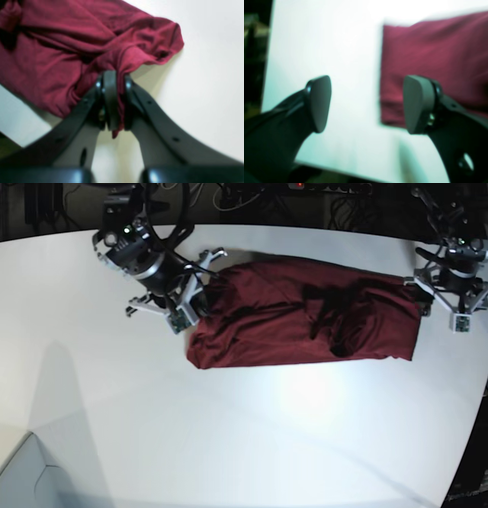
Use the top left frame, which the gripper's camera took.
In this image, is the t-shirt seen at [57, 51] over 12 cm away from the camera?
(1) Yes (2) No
1

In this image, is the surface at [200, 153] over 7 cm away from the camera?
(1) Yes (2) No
2

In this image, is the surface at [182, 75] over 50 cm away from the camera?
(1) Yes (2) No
2

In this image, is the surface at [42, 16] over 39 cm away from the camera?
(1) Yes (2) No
2

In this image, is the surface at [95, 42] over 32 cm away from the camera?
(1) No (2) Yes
1

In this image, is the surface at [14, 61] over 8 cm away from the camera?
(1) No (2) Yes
2

